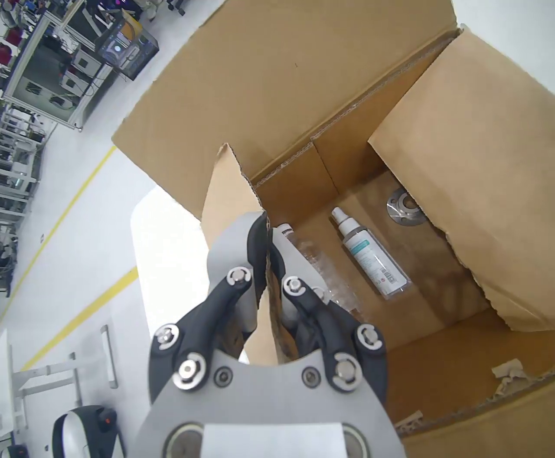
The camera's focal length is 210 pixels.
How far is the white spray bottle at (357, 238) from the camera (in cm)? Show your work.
True size: about 14.1 cm
Opposite edges: (333, 208), (399, 291)
Apparent size = sqrt((399 - 333)^2 + (291 - 208)^2) = 106 px
Depth = focal length * true size / apparent size = 210 * 14.1 / 106 = 27.9 cm
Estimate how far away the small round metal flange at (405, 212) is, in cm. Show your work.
True size: about 5.4 cm
Opposite edges: (391, 194), (415, 225)
Apparent size = sqrt((415 - 391)^2 + (225 - 194)^2) = 39 px
Depth = focal length * true size / apparent size = 210 * 5.4 / 39 = 29.1 cm
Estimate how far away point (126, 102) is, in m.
2.154
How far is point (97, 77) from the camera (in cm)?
232.8
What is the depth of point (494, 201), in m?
0.161
